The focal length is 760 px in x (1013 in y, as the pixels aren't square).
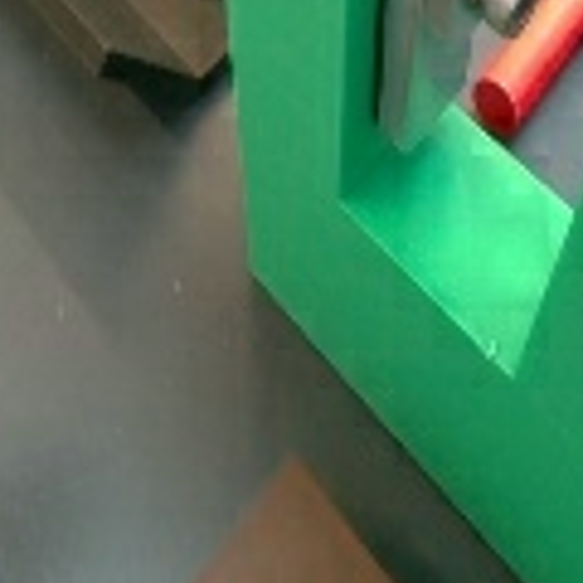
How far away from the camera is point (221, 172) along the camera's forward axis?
0.213m

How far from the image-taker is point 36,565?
0.176 metres

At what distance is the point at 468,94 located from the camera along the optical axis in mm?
221

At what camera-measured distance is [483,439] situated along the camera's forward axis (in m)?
0.160

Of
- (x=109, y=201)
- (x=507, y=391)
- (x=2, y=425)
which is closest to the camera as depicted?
(x=507, y=391)

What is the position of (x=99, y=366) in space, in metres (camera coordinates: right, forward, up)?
(-0.048, 0.193, -0.014)

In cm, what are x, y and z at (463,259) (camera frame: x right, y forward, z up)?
(3.4, 15.0, 0.5)

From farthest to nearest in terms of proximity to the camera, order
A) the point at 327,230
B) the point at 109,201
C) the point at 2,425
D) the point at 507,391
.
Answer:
the point at 109,201
the point at 2,425
the point at 327,230
the point at 507,391

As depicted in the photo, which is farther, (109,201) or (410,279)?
(109,201)

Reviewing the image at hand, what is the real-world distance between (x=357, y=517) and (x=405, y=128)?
74 millimetres

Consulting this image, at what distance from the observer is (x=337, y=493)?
182mm

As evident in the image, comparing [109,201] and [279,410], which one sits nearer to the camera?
[279,410]

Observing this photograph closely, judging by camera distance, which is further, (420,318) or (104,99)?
(104,99)

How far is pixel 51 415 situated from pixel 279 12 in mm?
99

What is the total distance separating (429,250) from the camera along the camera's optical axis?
15.1 centimetres

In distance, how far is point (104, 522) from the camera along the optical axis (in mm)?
180

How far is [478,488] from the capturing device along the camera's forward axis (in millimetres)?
173

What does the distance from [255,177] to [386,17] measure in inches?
2.33

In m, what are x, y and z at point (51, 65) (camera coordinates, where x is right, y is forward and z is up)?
(-0.073, 0.227, 0.052)

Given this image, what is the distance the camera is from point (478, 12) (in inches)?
4.77

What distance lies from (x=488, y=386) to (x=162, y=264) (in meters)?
0.093

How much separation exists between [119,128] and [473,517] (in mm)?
125
